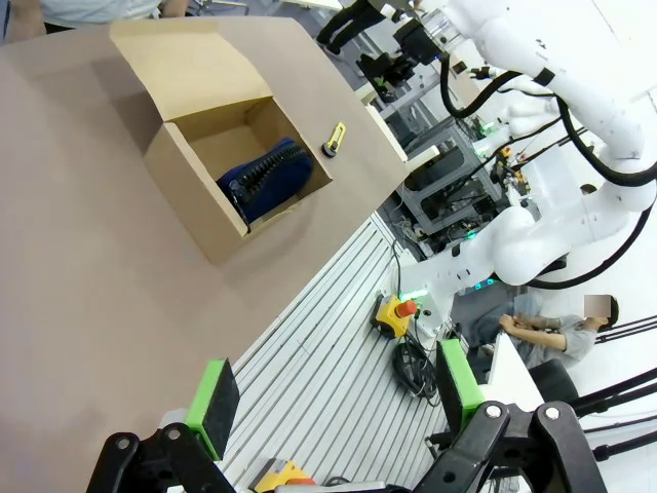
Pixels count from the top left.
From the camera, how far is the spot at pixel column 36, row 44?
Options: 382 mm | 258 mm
382 mm
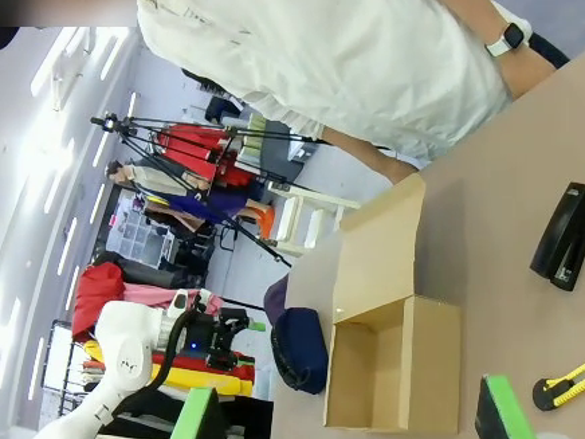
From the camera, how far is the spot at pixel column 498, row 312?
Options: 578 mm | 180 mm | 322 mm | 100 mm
578 mm
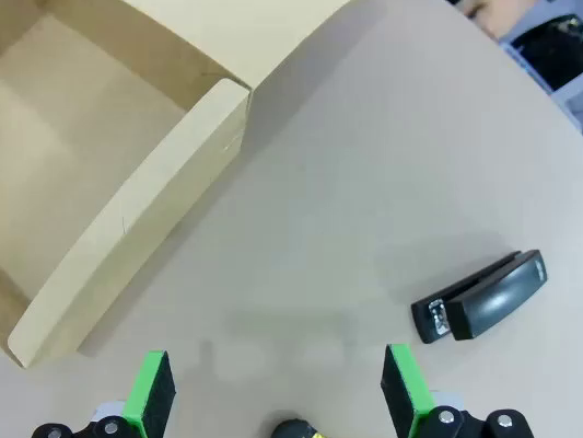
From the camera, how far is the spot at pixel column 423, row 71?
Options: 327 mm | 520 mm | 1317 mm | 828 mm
327 mm
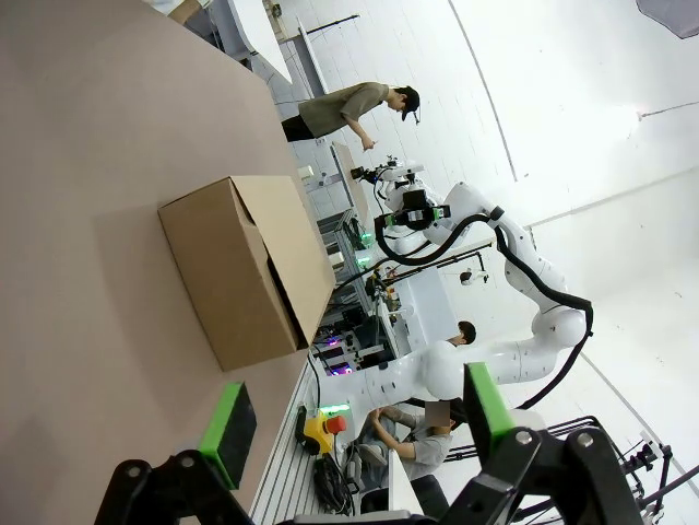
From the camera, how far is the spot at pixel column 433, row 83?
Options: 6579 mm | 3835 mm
3835 mm
